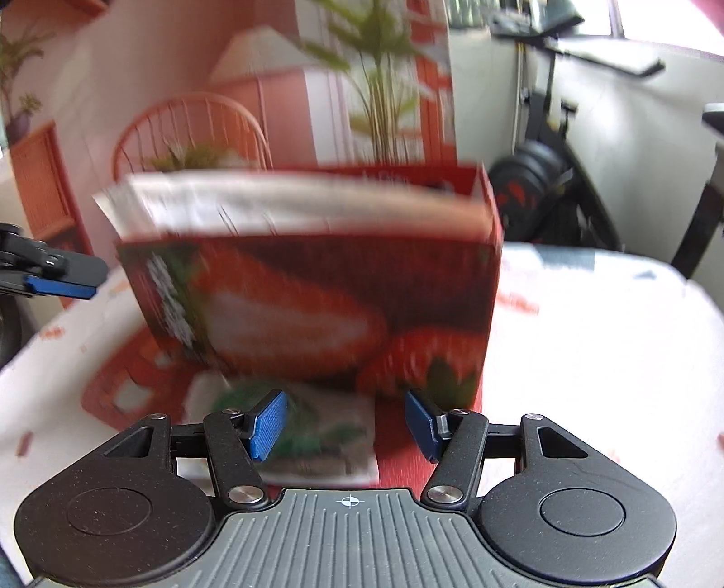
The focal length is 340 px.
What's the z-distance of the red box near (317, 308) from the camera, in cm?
21.1cm
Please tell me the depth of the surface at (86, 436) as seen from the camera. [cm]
23.0cm
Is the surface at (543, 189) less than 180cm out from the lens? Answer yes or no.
yes
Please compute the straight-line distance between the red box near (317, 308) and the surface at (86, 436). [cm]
25.3cm
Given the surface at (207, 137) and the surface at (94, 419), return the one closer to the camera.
the surface at (94, 419)
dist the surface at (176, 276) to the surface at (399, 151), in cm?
73.2cm
